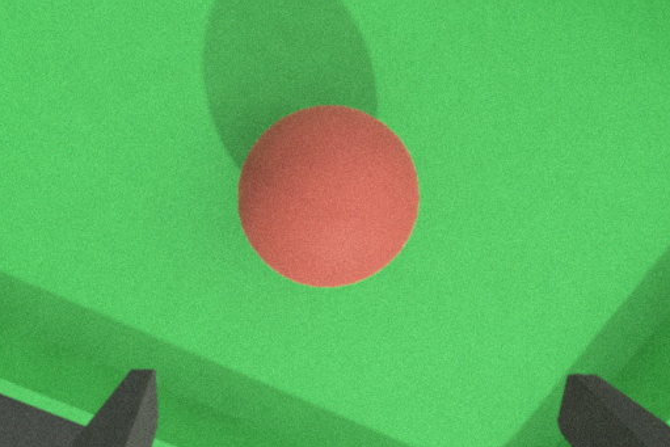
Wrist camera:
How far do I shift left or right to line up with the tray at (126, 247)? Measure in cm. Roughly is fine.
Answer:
left 7
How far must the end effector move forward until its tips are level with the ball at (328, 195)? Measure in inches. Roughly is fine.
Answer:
2
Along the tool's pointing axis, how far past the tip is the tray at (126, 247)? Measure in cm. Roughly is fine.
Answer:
11
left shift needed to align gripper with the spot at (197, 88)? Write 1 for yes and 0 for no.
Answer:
1
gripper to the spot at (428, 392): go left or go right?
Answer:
right
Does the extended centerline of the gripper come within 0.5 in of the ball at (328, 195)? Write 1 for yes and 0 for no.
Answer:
0
